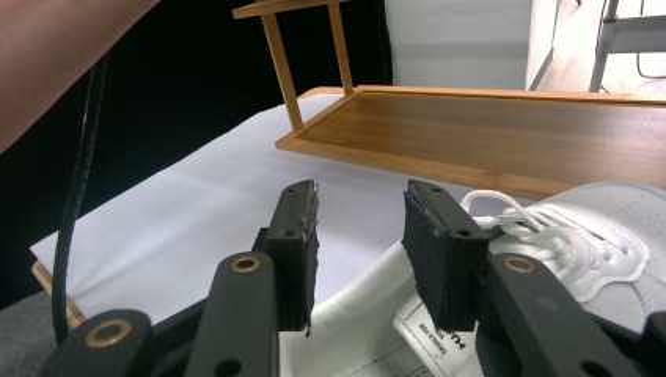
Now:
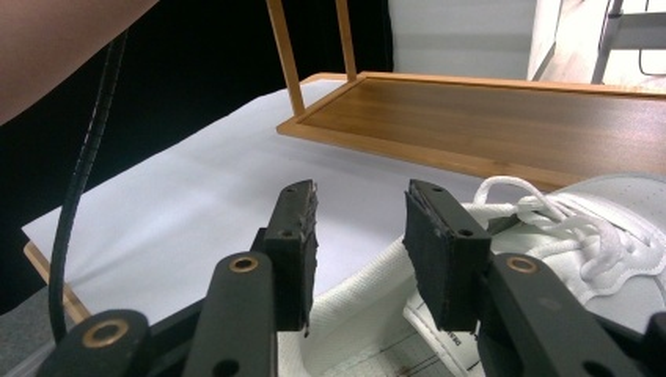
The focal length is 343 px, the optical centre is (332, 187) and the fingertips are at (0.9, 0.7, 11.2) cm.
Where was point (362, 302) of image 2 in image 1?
[353, 313]
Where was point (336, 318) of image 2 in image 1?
[328, 330]
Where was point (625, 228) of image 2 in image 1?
[604, 237]
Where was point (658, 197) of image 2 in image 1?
[640, 204]
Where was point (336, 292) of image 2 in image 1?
[333, 300]
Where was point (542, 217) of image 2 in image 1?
[523, 228]
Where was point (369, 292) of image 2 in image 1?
[365, 300]
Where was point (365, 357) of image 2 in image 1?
[358, 367]
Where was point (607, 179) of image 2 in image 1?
[591, 188]
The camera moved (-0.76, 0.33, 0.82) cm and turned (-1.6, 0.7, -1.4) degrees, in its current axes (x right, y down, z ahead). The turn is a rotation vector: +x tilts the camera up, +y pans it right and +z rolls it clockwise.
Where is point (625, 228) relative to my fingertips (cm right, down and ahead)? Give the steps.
Match in image 1: (604, 237)
Lens distortion: small
Corrected for the turn = (604, 237) rotated by (1.6, -0.7, 1.4) degrees = (595, 233)
Shift in x = 595 - 625 = -30 px
Pixels from centre = 595 - 332 = 263 px
Depth = (focal length * move right - pixels from centre * move ahead) / shift = (343 * (-0.76) - 263 * 0.82) / (-30) = (-260.68 - 215.66) / (-30) = -476.34 / (-30) = 15.9 cm
Right of the camera ≈ 13.8 cm
Down from the camera ≈ 1.9 cm
From the fingertips = (right, down, depth) - fingertips = (13.8, 1.9, 15.9) - (0.9, 0.7, 11.2) = (12.9, 1.2, 4.7) cm
Between the fingers? no
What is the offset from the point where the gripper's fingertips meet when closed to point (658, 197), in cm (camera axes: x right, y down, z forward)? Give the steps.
Match in image 1: (640, 204)
Lens distortion: small
Corrected for the turn = (640, 204) rotated by (1.6, -0.7, 1.4) degrees = (632, 202)
Shift in x = 632 - 658 = -26 px
Pixels from centre = 632 - 332 = 300 px
Depth = (focal length * move right - pixels from centre * move ahead) / shift = (343 * (-0.76) - 300 * 0.82) / (-26) = (-260.68 - 246) / (-26) = -506.68 / (-26) = 19.5 cm
Right of the camera ≈ 18.8 cm
Down from the camera ≈ 0.5 cm
From the fingertips = (right, down, depth) - fingertips = (18.8, 0.5, 19.5) - (0.9, 0.7, 11.2) = (17.9, -0.2, 8.3) cm
Between the fingers? no
